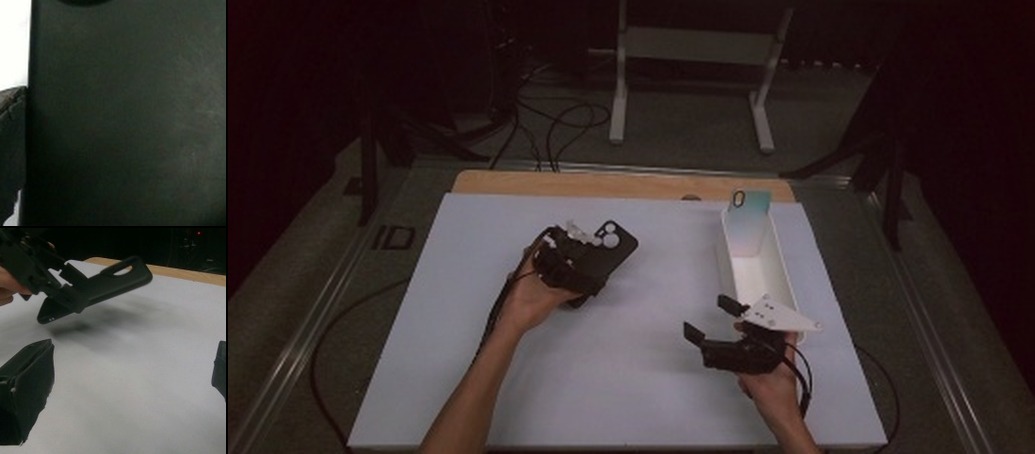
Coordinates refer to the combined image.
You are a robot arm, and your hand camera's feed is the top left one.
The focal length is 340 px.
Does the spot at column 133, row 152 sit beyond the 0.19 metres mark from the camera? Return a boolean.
False
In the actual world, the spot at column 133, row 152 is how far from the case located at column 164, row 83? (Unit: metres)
About 0.019 metres
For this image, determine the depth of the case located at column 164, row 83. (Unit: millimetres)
About 85 millimetres
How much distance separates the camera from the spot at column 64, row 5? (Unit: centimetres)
About 8.7 centimetres
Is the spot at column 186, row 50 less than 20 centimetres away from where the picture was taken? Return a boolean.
True
